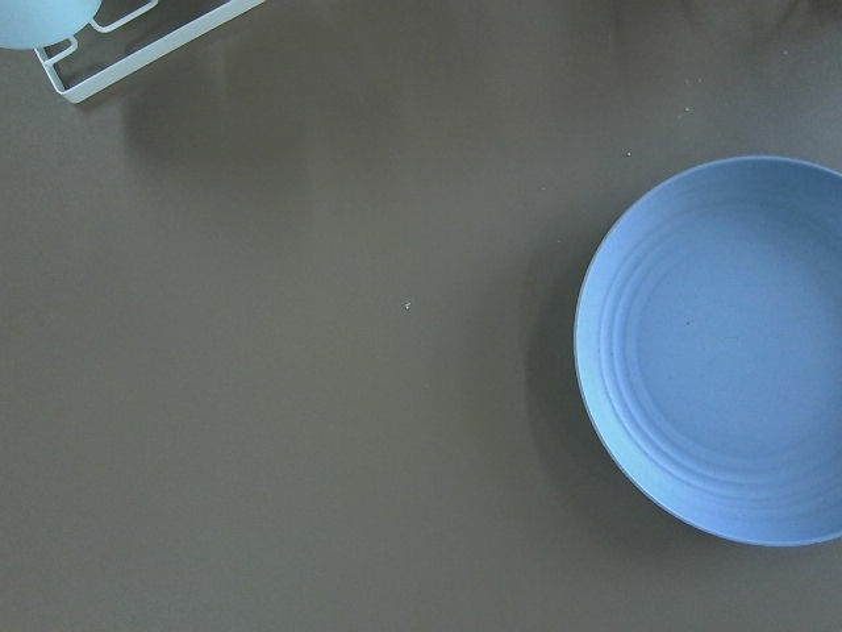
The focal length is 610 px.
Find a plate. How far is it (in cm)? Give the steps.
Position in the image: (708, 312)
Opposite edges: (708, 163), (708, 531)
Size in the image = 531 - 163 = 368 px
Physical size ~ 21.4 cm
Depth = focal length * physical size / size in the image = 610 * 21.4 / 368 = 35.5 cm
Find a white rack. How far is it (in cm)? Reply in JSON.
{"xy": [153, 53], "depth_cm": 40.1}
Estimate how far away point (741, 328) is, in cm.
37.5
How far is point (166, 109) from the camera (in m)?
0.401
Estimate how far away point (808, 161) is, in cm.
39.1
